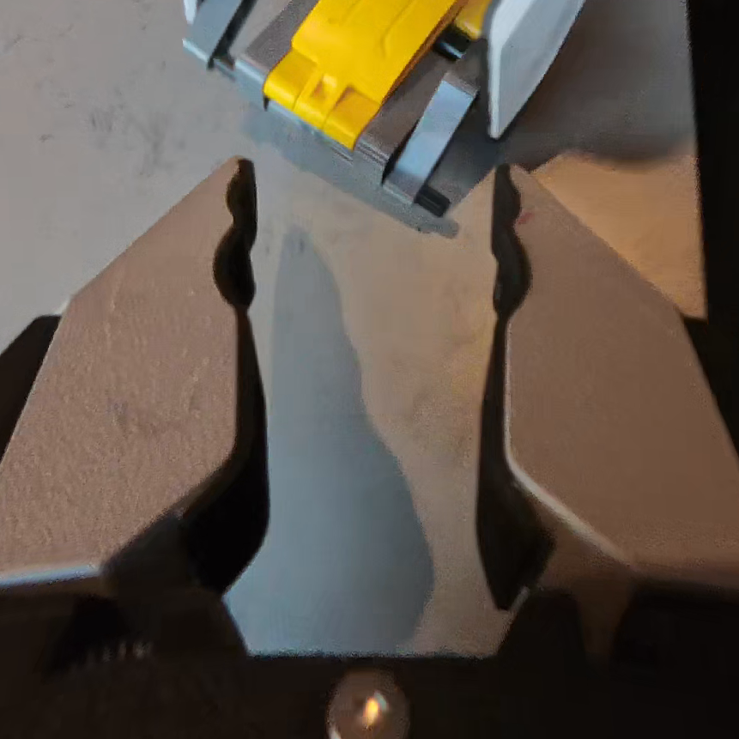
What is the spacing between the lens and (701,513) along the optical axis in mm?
72

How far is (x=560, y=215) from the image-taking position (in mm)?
109

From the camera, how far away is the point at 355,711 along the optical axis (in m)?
0.058

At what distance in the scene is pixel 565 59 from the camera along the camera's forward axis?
15.6cm

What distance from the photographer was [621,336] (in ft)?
0.294

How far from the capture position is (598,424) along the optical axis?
0.079 m

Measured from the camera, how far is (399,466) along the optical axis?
157 millimetres

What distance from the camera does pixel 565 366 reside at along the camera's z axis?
8.5 cm
